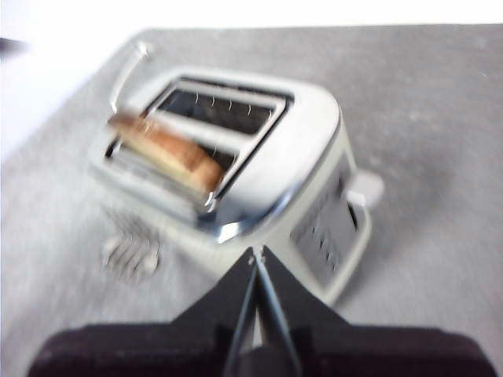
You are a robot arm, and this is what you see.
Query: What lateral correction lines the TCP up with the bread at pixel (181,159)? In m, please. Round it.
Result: left by 0.06 m
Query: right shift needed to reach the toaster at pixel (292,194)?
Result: yes
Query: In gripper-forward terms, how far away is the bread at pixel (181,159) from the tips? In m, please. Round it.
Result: 0.17 m
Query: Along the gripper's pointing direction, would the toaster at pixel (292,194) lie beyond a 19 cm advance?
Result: no
